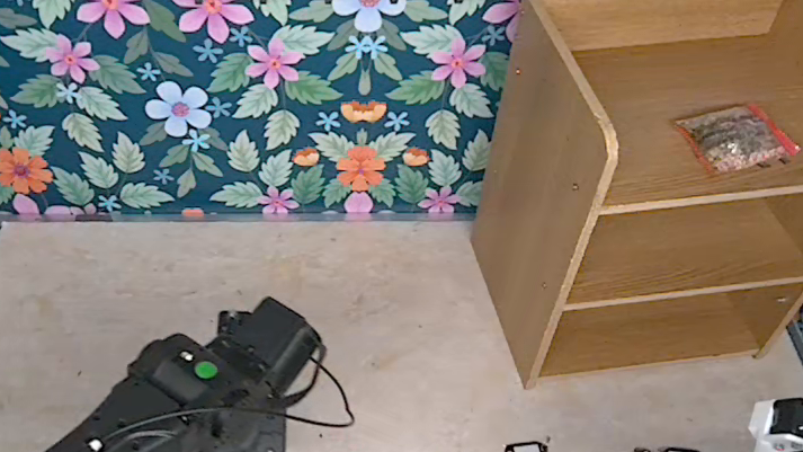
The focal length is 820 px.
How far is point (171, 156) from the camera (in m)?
1.180
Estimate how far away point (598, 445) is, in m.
0.998
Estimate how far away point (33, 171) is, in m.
1.202
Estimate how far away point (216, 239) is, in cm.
121.4
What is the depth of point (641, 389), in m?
1.042
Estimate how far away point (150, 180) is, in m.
1.215
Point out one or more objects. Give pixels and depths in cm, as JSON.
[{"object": "wooden shelf cabinet", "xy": [597, 227], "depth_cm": 81.4}]
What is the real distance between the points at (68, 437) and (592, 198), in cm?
52.7
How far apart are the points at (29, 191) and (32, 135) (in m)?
0.105
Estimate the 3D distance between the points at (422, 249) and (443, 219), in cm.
8.8
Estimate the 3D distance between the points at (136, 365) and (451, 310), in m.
0.640
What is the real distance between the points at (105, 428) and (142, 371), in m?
0.055
